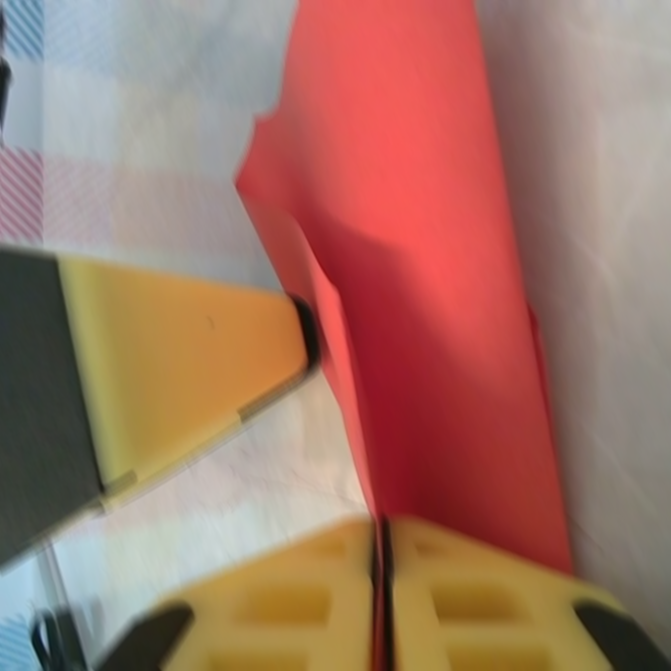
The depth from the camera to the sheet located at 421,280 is 8.4 centimetres.
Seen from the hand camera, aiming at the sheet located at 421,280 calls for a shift up.
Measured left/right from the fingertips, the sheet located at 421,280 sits 0.6 centimetres right.
